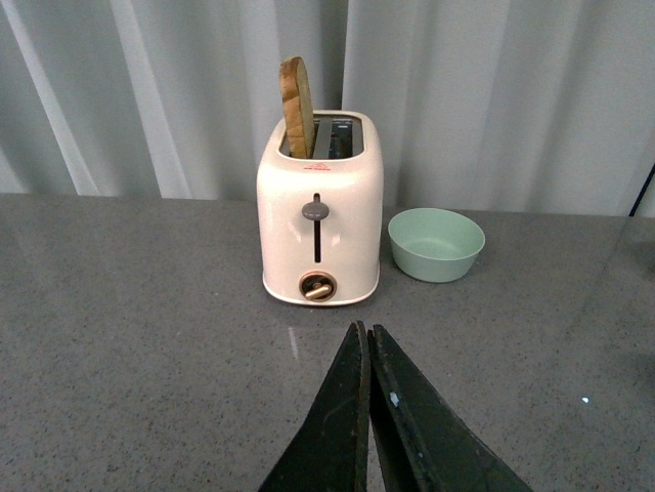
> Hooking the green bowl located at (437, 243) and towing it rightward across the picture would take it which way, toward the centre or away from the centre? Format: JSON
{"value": "away from the centre"}
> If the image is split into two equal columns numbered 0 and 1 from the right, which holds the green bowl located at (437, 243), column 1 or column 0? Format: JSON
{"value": "column 0"}
